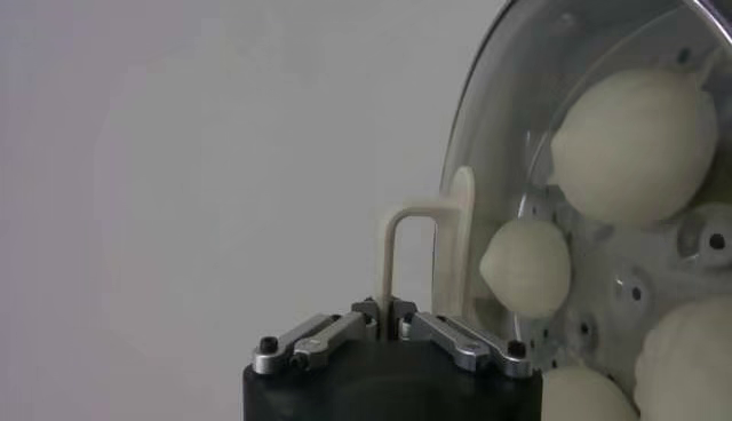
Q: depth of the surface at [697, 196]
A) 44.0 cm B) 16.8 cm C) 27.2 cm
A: B)
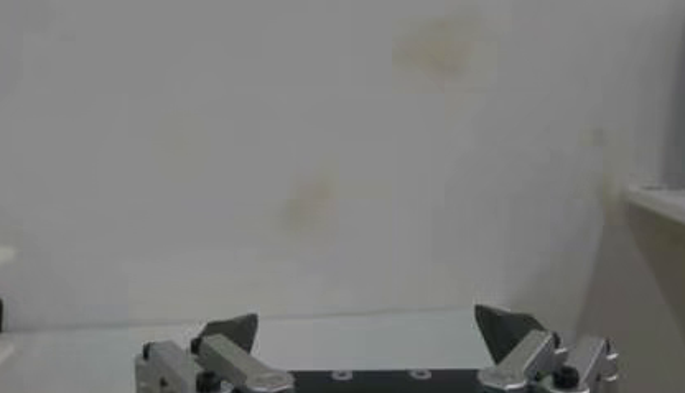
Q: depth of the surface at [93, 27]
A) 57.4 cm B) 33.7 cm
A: A)
